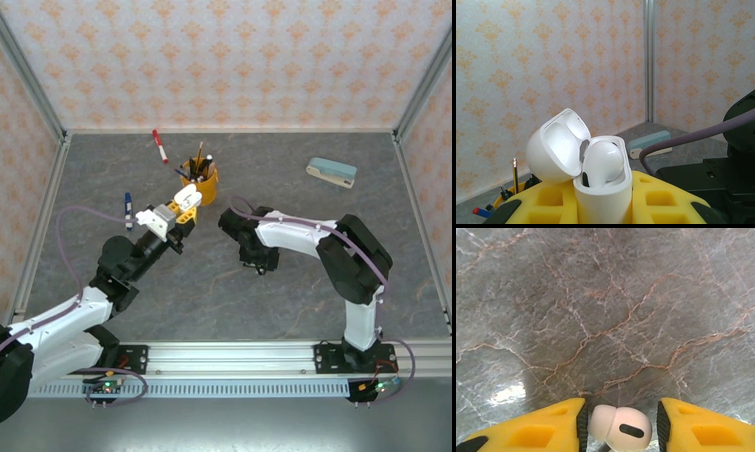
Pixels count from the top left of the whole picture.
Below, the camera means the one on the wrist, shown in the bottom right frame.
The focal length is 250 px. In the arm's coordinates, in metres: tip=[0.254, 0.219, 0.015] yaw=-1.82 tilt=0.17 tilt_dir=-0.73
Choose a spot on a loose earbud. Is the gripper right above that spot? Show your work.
Loose earbud: pixel (621, 427)
Where the gripper would land: (624, 409)
Error right in the picture ~ -0.002 m
Error up in the picture ~ 0.000 m
Picture right, in the arm's axes = (cos(yaw), sin(yaw)) = (cos(-1.82), sin(-1.82)) = (-0.247, -0.969)
Picture up, in the arm's axes = (-sin(yaw), cos(yaw)) = (0.969, -0.247)
Move = error right * picture right + error up * picture up = -0.002 * (-0.247, -0.969) + 0.000 * (0.969, -0.247) = (0.000, 0.002) m
New position = tip + move = (0.254, 0.219) + (0.000, 0.002) = (0.254, 0.221) m
Distance to move = sqrt(0.000**2 + 0.002**2) = 0.002 m
Lined up (within 0.02 m)? 0.002 < 0.02, so yes
